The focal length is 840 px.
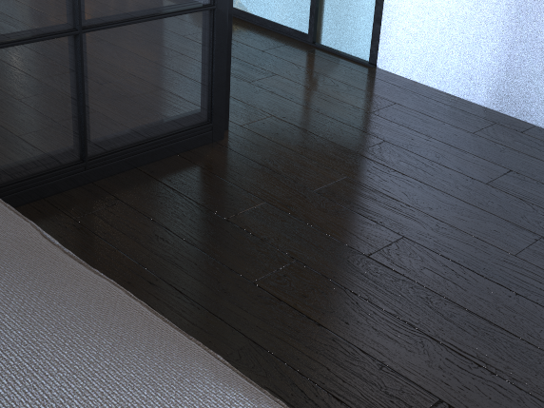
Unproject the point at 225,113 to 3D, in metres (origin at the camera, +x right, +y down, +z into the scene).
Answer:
(-0.15, -0.29, 2.74)

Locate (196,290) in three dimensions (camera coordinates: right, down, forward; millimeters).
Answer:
(-172, 198, 1962)

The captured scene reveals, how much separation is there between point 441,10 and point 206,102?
1.05m

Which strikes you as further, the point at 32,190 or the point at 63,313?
the point at 32,190

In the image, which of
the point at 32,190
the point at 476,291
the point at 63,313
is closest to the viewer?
the point at 63,313

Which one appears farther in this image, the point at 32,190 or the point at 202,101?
the point at 202,101

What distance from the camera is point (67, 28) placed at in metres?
2.16

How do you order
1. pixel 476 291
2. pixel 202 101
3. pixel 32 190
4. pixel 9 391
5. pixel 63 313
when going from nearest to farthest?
pixel 9 391
pixel 63 313
pixel 476 291
pixel 32 190
pixel 202 101

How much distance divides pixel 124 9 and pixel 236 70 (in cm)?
104

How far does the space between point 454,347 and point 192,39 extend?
1202 millimetres

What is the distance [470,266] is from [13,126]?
120cm

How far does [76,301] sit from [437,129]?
6.10 ft

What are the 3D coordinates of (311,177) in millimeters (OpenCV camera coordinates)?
(118, -79, 2502)

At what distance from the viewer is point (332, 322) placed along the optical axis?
1876mm

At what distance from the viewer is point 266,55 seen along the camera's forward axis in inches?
136

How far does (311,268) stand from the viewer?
207cm

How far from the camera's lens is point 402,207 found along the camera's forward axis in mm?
2364

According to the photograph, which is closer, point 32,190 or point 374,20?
point 32,190

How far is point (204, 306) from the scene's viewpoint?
191 centimetres

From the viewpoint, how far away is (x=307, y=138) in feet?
9.02

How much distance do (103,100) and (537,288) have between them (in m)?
1.25

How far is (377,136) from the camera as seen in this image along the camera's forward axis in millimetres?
2795

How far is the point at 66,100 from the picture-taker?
2249 mm
